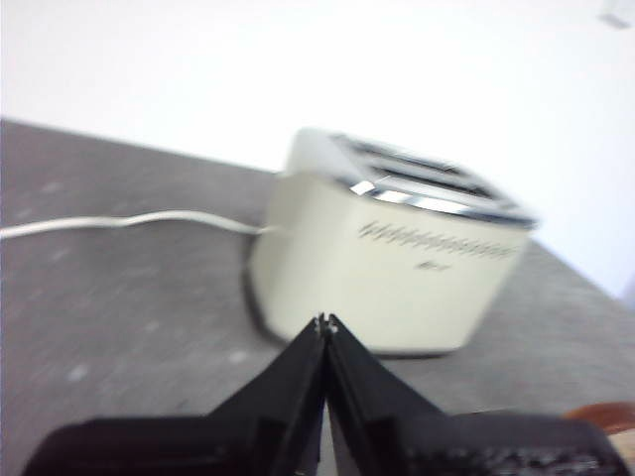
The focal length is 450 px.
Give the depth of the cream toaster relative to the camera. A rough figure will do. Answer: It's 0.39 meters away.
